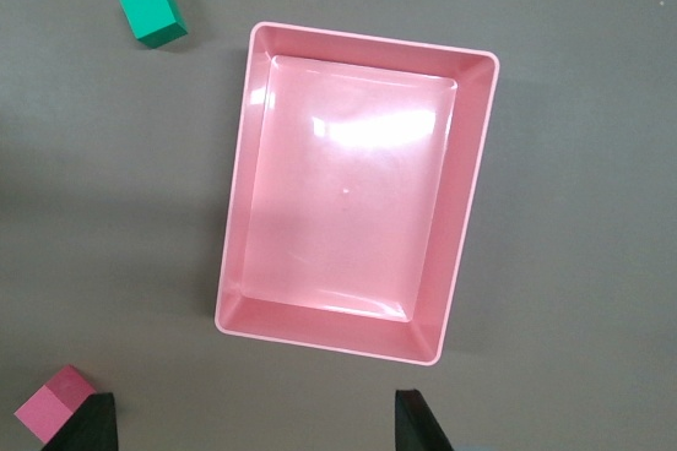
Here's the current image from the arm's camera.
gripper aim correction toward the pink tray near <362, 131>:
Right by 0.10 m and up by 0.12 m
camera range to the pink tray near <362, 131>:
0.56 m
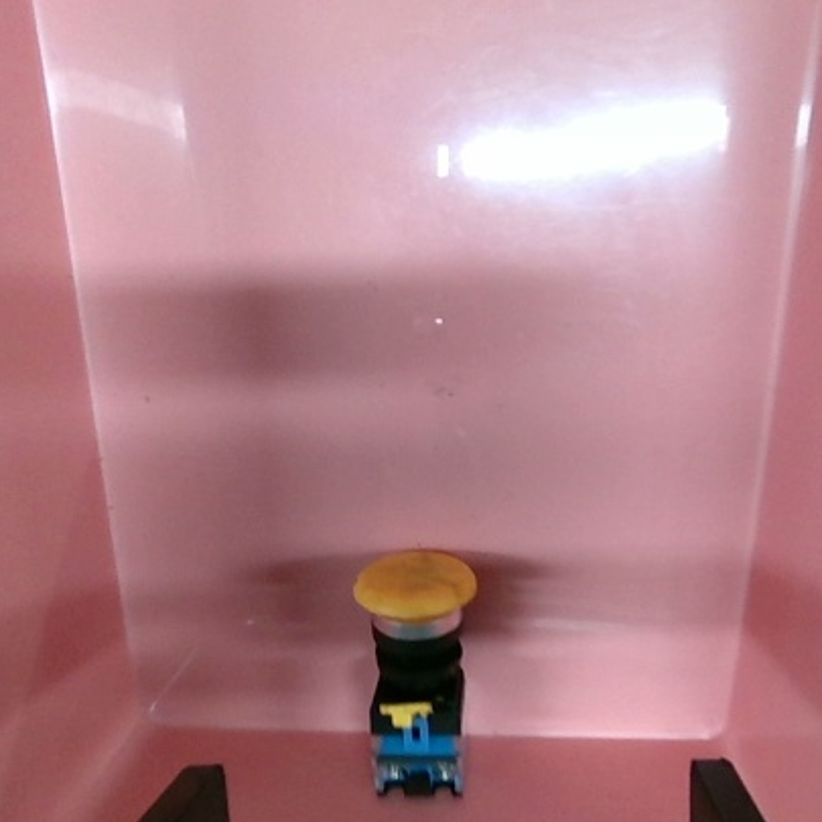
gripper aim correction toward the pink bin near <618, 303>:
Right by 0.04 m and up by 0.11 m
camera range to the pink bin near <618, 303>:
0.24 m
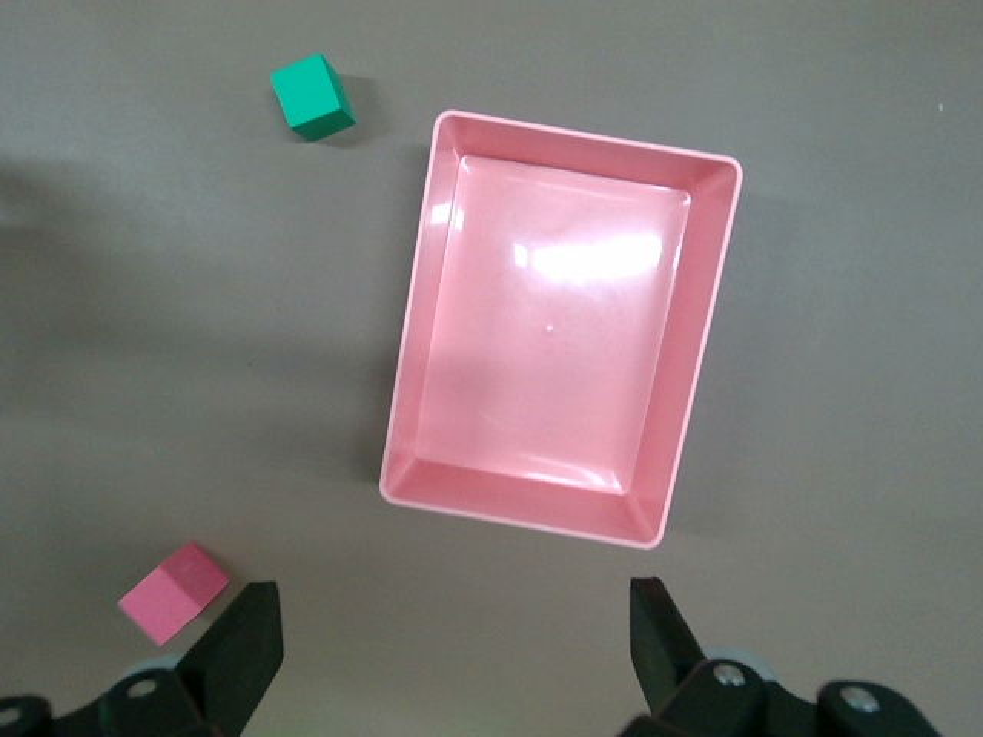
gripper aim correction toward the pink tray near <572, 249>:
Right by 0.09 m and up by 0.13 m
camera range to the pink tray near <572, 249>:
0.56 m
